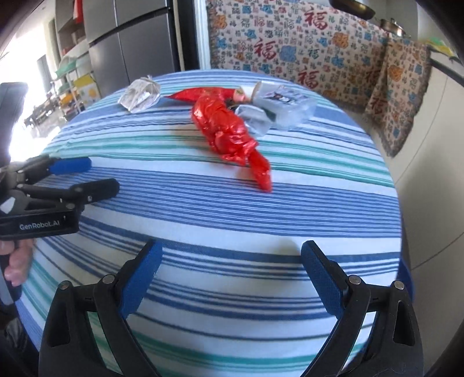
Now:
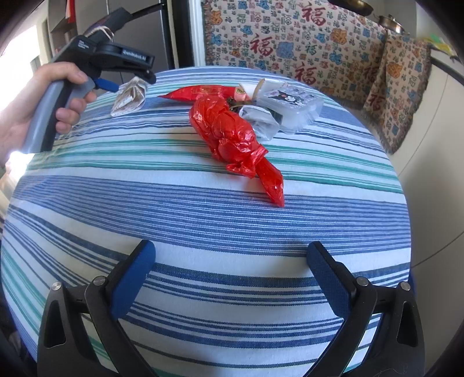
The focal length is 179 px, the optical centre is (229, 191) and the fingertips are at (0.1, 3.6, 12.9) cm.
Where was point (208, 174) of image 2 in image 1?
[205, 163]
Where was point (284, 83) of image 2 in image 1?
[280, 85]
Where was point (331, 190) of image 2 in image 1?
[318, 180]
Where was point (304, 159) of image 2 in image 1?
[294, 153]
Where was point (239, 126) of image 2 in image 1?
[232, 121]
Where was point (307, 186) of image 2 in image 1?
[295, 176]
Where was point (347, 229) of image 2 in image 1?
[333, 215]
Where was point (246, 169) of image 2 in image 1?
[238, 158]
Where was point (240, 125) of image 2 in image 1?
[234, 120]
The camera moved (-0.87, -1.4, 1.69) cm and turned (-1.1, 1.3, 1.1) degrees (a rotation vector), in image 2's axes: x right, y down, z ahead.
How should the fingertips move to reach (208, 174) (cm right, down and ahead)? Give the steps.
In image 1: (205, 163)
Lens distortion: small
Corrected for the turn = (205, 163) rotated by (1.1, -1.3, -1.1) degrees = (200, 160)
Disparity in y = 160 - 174 = -14 px
Pixels from centre = 160 - 191 = -31 px
Depth = (focal length * move down - pixels from centre * move ahead) / disparity = (179 * (-1.4) - (-31) * 1.69) / (-14) = (-250.6 - (-52.39)) / (-14) = -198.21 / (-14) = 14.2 cm
Right of the camera = (x - centre x) * depth / focal length = (208 - 229) * 14.2 / 179 = -1.7 cm
Down from the camera = (y - centre y) * depth / focal length = (174 - 191) * 14.2 / 179 = -1.3 cm
Offset = (right, down, depth) - fingertips = (-1.7, -1.3, 14.2) - (0.1, 3.6, 12.9) = (-1.8, -4.9, 1.3) cm
Would the fingertips close on that exact spot? no
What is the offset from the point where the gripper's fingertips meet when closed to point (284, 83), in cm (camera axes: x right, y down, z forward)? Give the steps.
In image 1: (280, 85)
Lens distortion: too large to triangulate
Depth by eye ~ 20.8 cm
Right of the camera ~ 7.6 cm
Down from the camera ~ -15.2 cm
Offset = (right, down, depth) - fingertips = (7.6, -15.2, 20.8) - (0.1, 3.6, 12.9) = (7.5, -18.8, 7.9) cm
Would the fingertips close on that exact spot? no
